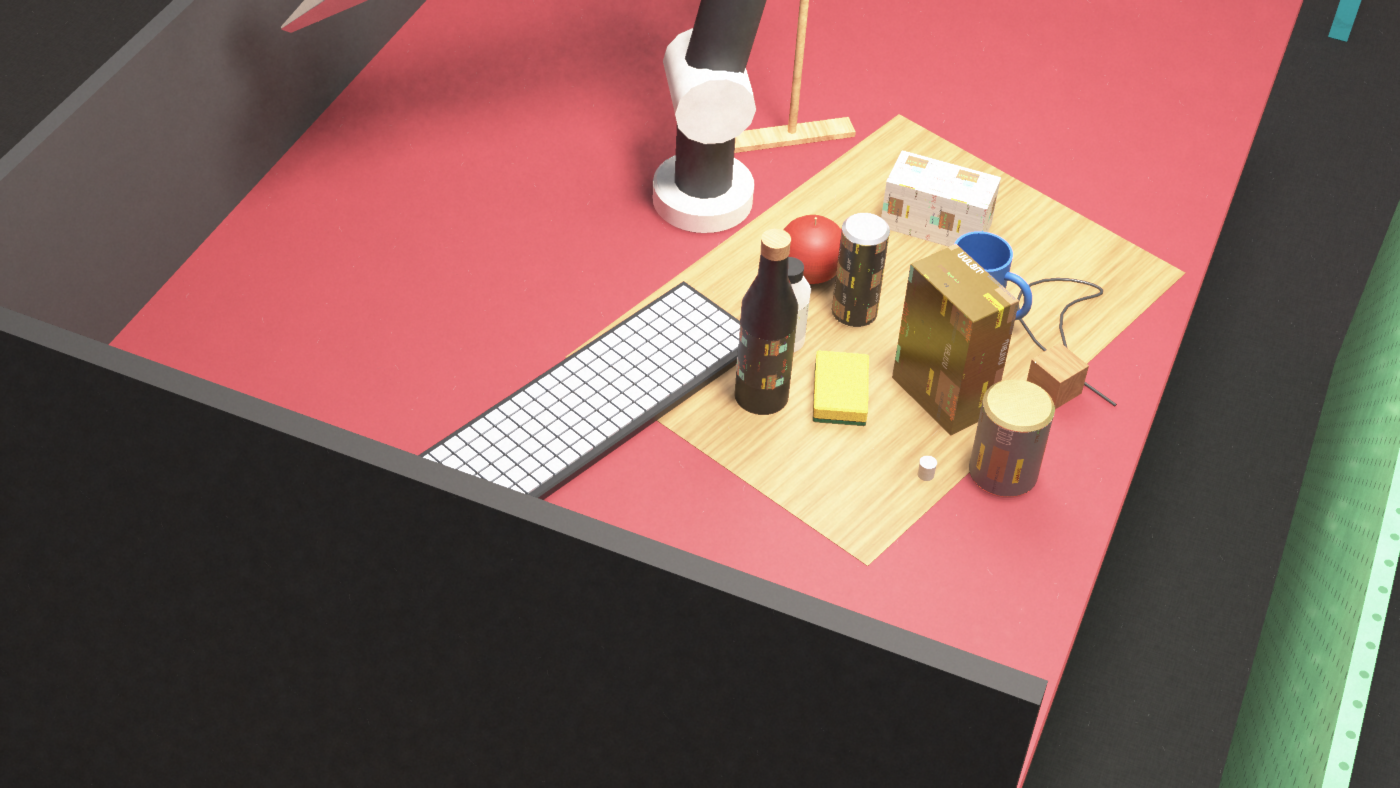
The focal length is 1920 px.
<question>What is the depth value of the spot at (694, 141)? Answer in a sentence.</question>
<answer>The camera is separated from the spot at (694, 141) by 2.23 metres.</answer>
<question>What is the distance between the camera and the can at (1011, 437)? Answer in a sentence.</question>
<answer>Measured from the camera, the can at (1011, 437) is 1.96 metres away.</answer>
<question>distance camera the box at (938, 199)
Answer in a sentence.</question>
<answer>Judging by eye, the box at (938, 199) is 2.25 metres from the camera.</answer>
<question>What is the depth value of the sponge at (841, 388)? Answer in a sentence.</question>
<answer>The sponge at (841, 388) is at a depth of 2.10 metres.</answer>
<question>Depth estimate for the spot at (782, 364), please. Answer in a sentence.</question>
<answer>The spot at (782, 364) lies at roughly 2.05 metres from the camera.</answer>
